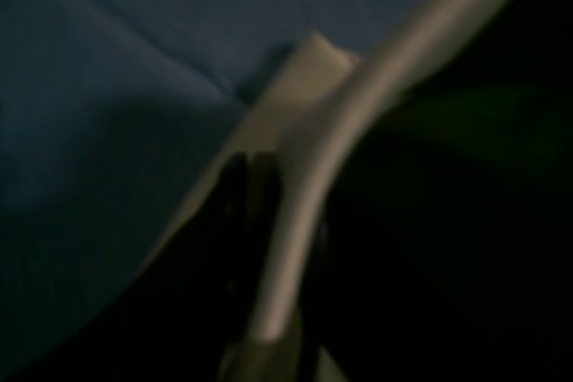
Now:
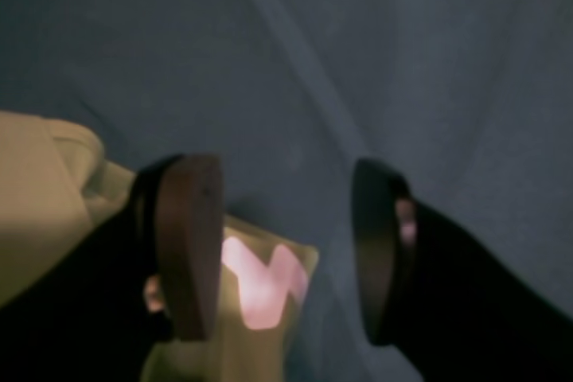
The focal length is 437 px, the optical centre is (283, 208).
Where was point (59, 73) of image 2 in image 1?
out of view
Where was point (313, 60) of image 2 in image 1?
out of view
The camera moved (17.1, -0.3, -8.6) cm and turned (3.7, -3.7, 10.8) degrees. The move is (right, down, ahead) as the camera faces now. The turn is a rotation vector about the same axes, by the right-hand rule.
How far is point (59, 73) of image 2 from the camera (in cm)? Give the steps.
Same point in image 1: out of view, so can't triangulate
Depth ≈ 26.3 cm
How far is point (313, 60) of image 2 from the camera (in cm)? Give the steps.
Same point in image 1: out of view, so can't triangulate
Depth ≈ 18.8 cm
